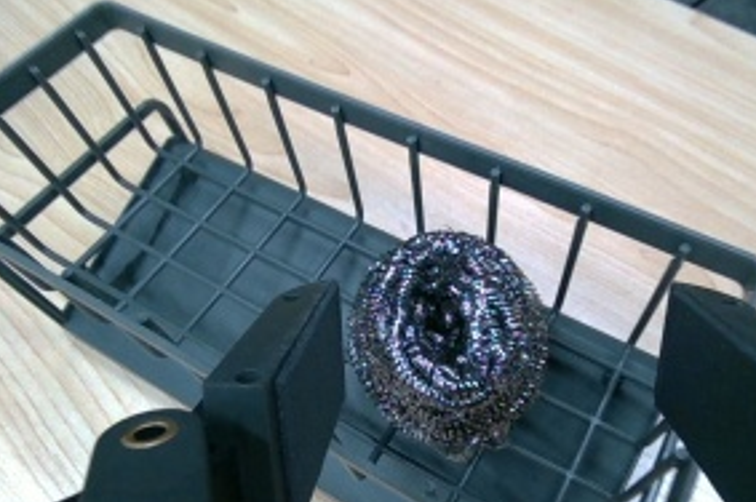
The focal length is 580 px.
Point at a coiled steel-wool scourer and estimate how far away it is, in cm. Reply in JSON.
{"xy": [447, 324], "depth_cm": 14.1}
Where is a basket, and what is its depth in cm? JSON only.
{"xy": [201, 185], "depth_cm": 24.4}
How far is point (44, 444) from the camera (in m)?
0.229
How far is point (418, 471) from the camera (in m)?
0.200
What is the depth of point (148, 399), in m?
0.236
